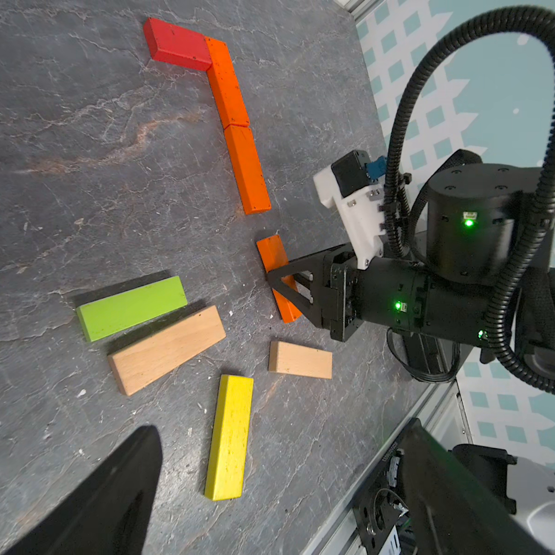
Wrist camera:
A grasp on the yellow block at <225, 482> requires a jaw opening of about 1.2 inches.
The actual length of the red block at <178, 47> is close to 2.4 inches.
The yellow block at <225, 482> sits 9.9 inches from the camera.
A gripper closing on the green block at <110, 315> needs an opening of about 0.9 inches.
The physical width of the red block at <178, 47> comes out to 1.4 inches.
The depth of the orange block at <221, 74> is 13.1 inches.
